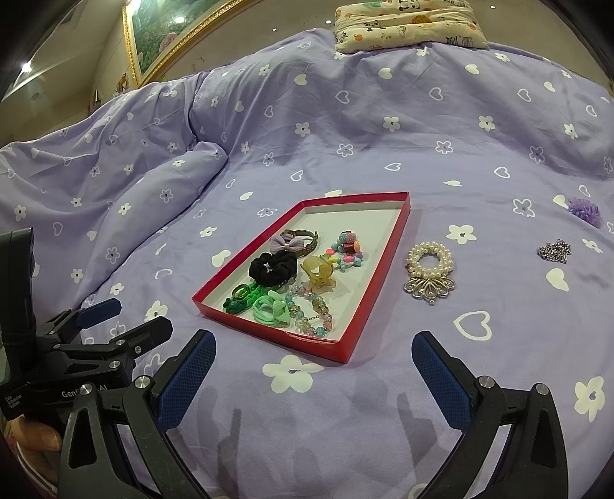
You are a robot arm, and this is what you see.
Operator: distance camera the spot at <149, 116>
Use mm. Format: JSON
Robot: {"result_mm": 654}
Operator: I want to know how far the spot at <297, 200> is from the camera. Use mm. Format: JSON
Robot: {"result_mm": 494}
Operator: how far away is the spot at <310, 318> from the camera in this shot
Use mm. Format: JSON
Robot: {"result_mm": 225}
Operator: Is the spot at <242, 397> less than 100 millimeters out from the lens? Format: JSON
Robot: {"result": false}
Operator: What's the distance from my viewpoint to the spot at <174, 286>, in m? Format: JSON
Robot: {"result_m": 0.34}
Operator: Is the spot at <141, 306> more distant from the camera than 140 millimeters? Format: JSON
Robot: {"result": true}
